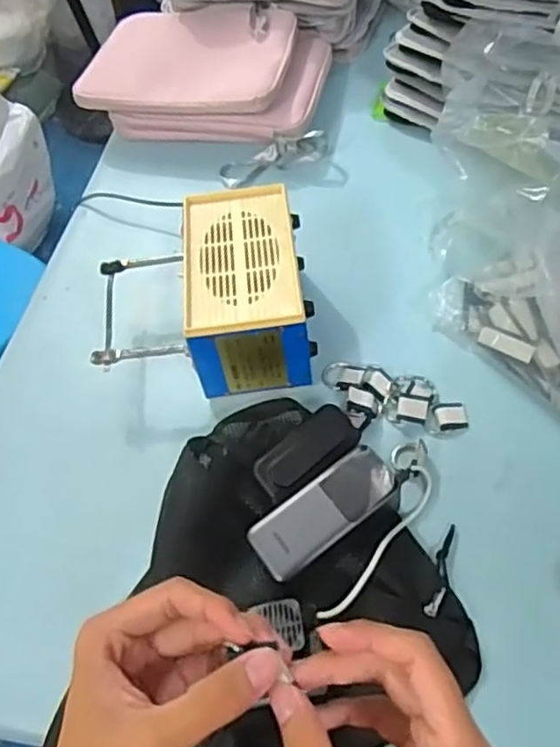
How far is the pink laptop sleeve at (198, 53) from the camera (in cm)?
92.6
